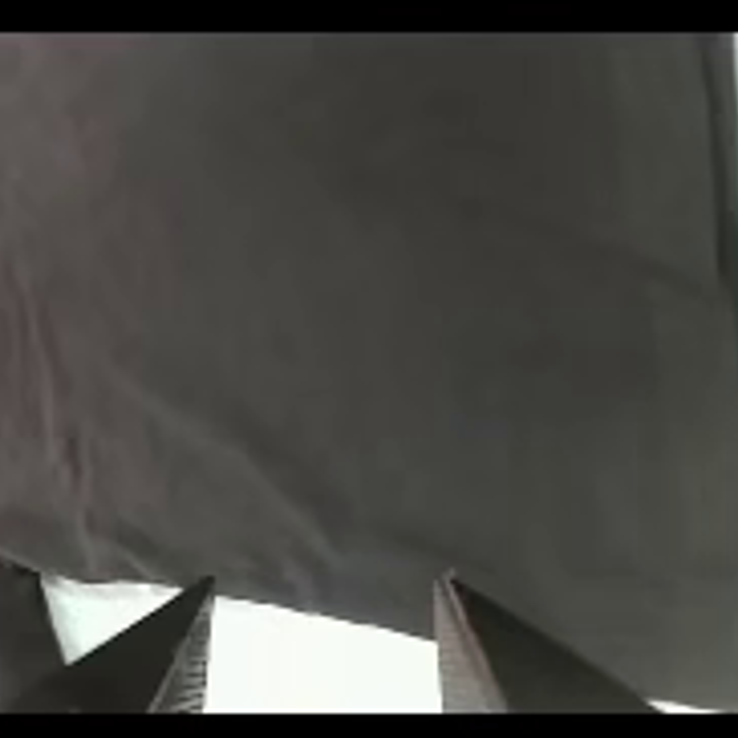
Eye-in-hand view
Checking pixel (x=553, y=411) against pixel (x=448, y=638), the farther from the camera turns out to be pixel (x=553, y=411).
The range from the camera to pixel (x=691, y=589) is 22.1cm.
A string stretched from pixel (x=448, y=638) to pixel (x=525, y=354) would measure 8.1cm.
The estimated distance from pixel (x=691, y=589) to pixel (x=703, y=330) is 6.3cm.
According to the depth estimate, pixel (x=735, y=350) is 20.2cm from the camera.
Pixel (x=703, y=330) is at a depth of 20.4cm.
